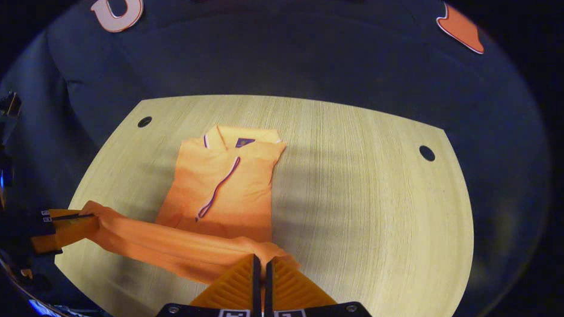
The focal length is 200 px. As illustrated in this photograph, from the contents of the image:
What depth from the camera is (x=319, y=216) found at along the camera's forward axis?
12.63 inches

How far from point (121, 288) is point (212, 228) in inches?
10.53

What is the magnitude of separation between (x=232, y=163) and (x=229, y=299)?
0.326 meters

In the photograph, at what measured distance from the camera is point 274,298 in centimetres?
7.6

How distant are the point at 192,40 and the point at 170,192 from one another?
0.444 m

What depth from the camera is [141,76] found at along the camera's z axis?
49.5 centimetres

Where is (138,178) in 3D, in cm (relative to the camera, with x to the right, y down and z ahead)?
(-34.4, 4.6, 37.1)

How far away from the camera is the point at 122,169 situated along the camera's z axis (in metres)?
0.392

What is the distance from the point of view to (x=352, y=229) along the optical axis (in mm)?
302

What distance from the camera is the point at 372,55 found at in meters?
0.349

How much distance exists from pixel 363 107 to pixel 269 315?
1.905 ft

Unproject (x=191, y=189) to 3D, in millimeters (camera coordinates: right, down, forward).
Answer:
(-178, 66, 344)

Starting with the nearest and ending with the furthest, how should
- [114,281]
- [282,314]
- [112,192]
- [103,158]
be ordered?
1. [282,314]
2. [114,281]
3. [112,192]
4. [103,158]

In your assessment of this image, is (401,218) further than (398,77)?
No

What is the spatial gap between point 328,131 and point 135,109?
74.9 cm

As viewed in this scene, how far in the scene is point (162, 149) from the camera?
0.433 m

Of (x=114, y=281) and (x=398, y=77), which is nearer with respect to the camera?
(x=114, y=281)

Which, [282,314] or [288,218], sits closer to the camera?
[282,314]

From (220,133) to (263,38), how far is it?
0.952 ft

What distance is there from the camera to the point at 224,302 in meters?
0.068

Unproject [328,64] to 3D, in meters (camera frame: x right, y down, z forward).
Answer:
(0.121, -0.262, 0.413)

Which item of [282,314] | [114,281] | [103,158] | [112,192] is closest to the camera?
[282,314]

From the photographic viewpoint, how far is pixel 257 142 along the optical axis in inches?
16.62
